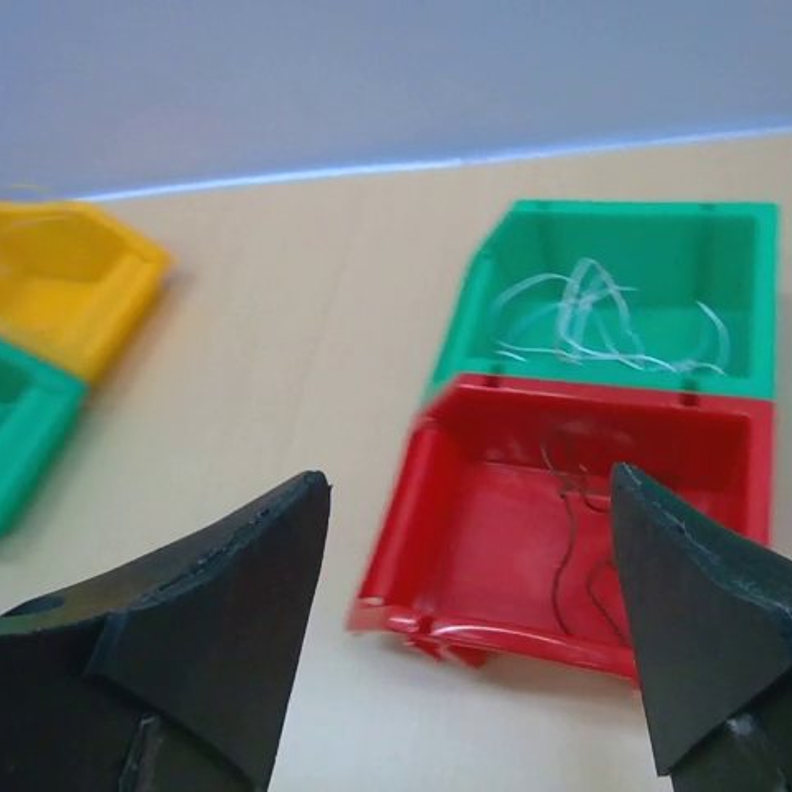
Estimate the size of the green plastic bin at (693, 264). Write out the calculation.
Physical size: about 17.4 cm
Edge pixels: (459, 299), (774, 299)
Apparent size = 774 - 459 = 315 px
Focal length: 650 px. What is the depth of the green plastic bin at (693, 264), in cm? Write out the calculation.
Distance = focal length * physical size / apparent size = 650 * 17.4 / 315 = 35.9 cm
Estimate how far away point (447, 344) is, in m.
0.377
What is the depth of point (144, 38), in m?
0.482
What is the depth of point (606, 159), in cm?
50.0
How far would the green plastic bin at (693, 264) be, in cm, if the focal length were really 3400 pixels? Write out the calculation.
Distance = focal length * physical size / apparent size = 3400 * 17.4 / 315 = 187.8 cm
